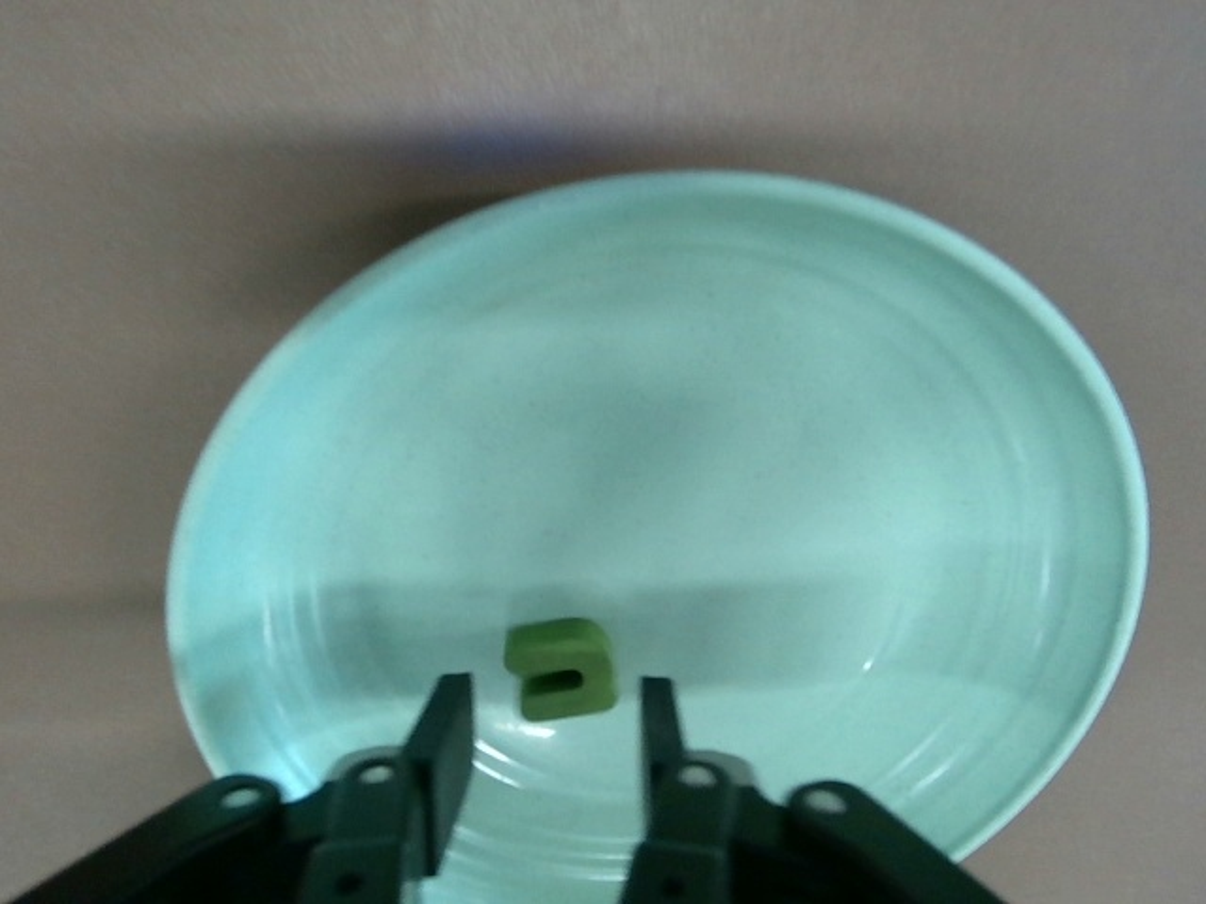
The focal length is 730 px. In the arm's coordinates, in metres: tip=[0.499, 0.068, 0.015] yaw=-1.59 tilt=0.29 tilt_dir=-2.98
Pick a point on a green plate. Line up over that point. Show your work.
Green plate: pixel (754, 377)
Going straight down, the gripper lands at: (559, 698)
Offset right in the picture ~ 0.043 m
Offset up in the picture ~ 0.075 m
Picture right, in the arm's axes = (cos(yaw), sin(yaw)) = (cos(-1.59), sin(-1.59)) = (-0.019, -1.000)
Picture up, in the arm's axes = (-sin(yaw), cos(yaw)) = (1.000, -0.019)
Move = offset right * picture right + offset up * picture up = 0.043 * (-0.019, -1.000) + 0.075 * (1.000, -0.019) = (0.074, -0.044) m
Target = tip + move = (0.499, 0.068) + (0.074, -0.044) = (0.573, 0.024) m
Length of the move = sqrt(0.074**2 + (-0.044)**2) = 0.086 m
Already lined up (within 0.02 m)? 0.086 >= 0.02, so no
